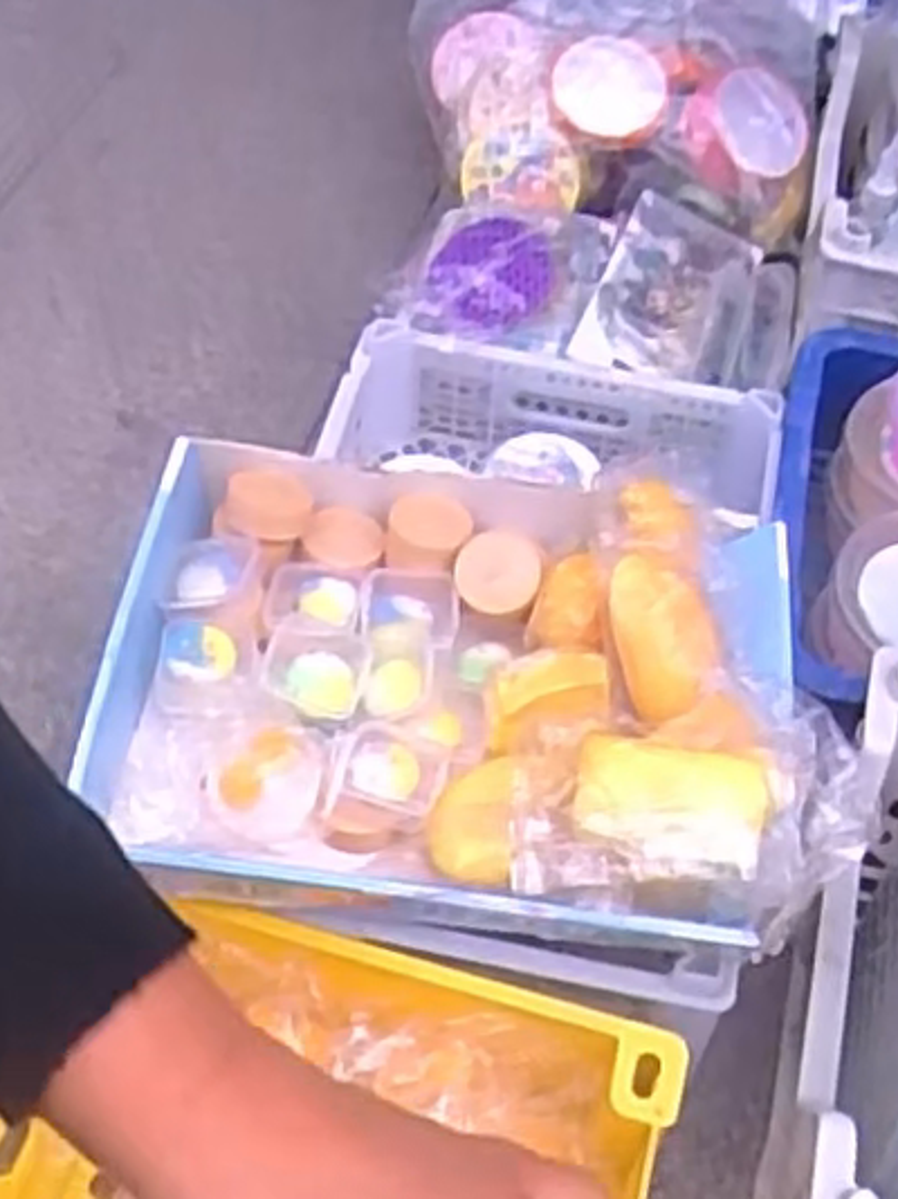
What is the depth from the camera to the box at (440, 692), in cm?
63.7
